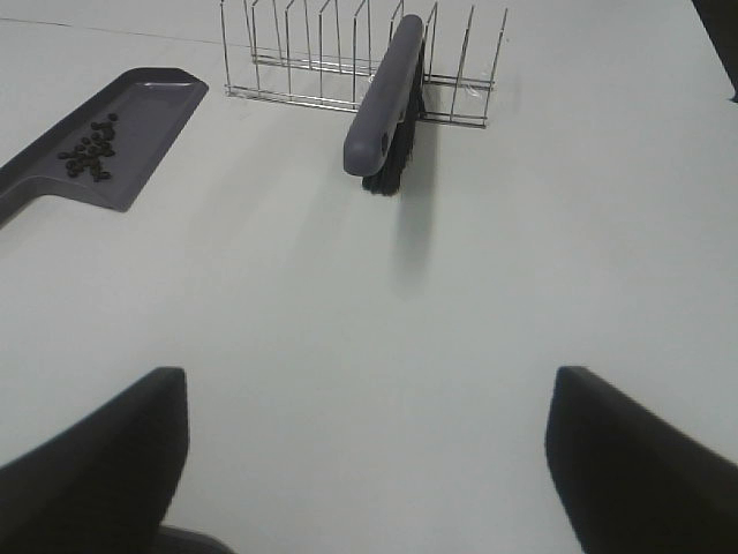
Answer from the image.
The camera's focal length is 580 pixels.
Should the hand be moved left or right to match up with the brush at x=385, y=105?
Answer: Easy: right.
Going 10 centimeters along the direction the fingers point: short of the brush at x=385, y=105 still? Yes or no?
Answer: yes
